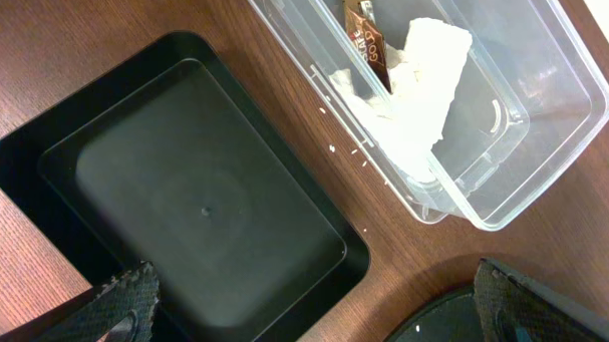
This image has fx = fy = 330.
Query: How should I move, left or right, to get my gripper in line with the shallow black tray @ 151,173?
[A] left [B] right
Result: [A] left
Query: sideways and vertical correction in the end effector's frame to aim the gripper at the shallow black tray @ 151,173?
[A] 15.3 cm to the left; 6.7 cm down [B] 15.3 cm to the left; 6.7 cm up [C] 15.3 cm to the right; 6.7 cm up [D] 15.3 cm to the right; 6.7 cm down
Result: [A] 15.3 cm to the left; 6.7 cm down
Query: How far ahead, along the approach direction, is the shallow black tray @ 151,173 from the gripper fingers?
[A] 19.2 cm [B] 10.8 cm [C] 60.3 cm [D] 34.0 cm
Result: [A] 19.2 cm
